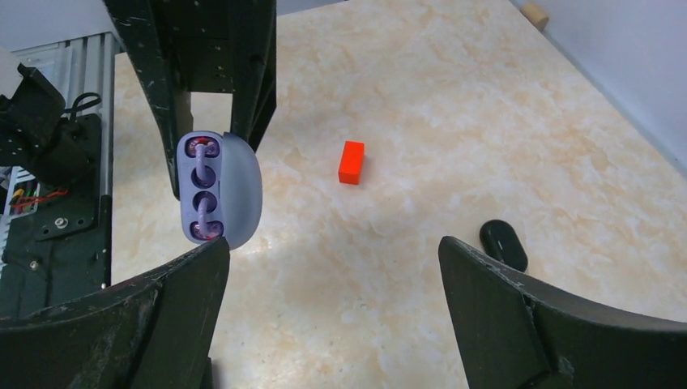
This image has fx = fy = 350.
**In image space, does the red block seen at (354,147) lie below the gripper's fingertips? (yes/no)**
No.

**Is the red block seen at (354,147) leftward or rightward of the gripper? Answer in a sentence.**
From the hand's current position, the red block seen at (354,147) is to the right.

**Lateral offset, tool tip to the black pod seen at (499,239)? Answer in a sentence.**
Lining my fingers up with the black pod seen at (499,239) takes a sideways move of 17.5 cm to the right.

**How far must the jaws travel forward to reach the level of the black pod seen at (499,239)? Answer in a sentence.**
For the fingertips to be even with the black pod seen at (499,239), the arm must advance 13.1 cm.

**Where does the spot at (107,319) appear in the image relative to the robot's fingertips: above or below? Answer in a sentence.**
In the image, the spot at (107,319) is below the robot's fingertips.

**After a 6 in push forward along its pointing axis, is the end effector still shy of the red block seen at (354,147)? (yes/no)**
Yes

